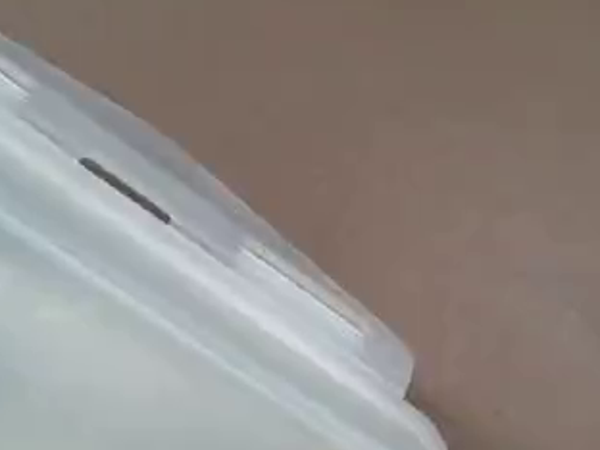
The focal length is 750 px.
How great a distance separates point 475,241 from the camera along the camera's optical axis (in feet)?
0.98

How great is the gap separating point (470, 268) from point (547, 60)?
8.7cm

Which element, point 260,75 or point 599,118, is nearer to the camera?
point 260,75

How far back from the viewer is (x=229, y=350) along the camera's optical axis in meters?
0.15

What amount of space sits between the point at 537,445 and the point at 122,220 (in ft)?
0.72

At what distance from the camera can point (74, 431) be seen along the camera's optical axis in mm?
261

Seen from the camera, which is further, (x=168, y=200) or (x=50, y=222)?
(x=168, y=200)

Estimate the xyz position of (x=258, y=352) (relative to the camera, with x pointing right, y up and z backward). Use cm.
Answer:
(-0.9, -2.8, -15.8)

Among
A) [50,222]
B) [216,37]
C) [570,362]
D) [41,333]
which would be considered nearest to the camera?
[50,222]

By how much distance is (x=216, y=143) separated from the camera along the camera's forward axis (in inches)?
11.11

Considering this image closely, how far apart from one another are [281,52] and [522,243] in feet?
0.40

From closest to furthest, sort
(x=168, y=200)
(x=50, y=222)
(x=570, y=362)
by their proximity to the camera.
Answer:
1. (x=50, y=222)
2. (x=168, y=200)
3. (x=570, y=362)

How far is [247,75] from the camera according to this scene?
284 mm

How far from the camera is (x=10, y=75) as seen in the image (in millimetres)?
171

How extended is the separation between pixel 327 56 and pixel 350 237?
0.222ft

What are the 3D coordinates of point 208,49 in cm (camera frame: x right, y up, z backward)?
(-3.3, 6.3, -28.2)

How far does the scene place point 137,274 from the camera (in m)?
0.16

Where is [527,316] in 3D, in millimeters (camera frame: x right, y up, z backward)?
(94, -38, -304)

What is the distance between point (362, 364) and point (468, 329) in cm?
13.7

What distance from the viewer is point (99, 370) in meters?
0.26

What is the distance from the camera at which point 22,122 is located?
0.16 m
